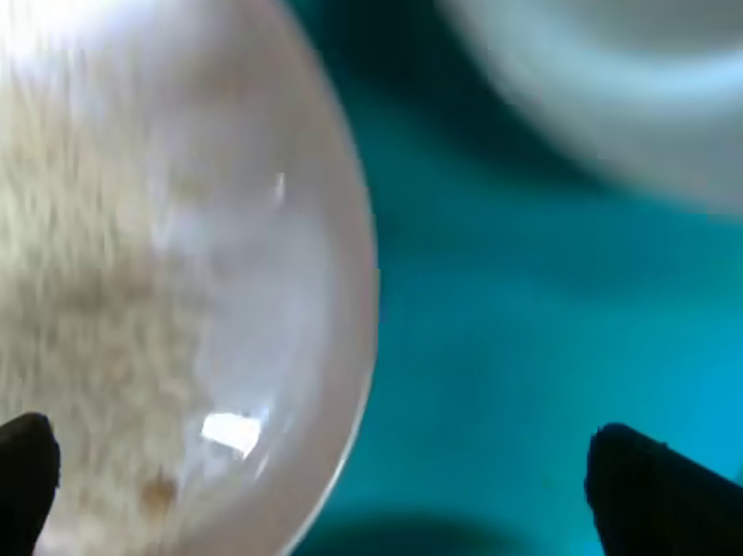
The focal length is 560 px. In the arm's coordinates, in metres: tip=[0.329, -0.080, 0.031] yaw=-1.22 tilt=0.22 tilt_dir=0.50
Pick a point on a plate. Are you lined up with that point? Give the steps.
Plate: pixel (307, 283)
Where the gripper would land: (325, 359)
Gap right in the picture ≈ -0.004 m
Gap up in the picture ≈ 0.018 m
Picture right, in the arm's axes = (cos(yaw), sin(yaw)) = (cos(-1.22), sin(-1.22)) = (0.344, -0.939)
Picture up, in the arm's axes = (-sin(yaw), cos(yaw)) = (0.939, 0.344)
Move = gap right · picture right + gap up · picture up = -0.004 · (0.344, -0.939) + 0.018 · (0.939, 0.344) = (0.016, 0.010) m
Target = tip + move = (0.329, -0.080) + (0.016, 0.010) = (0.345, -0.070) m
Length of the move = √(0.016² + 0.010²) = 0.019 m
Lined up (within 0.02 m)? 0.019 < 0.02, so yes
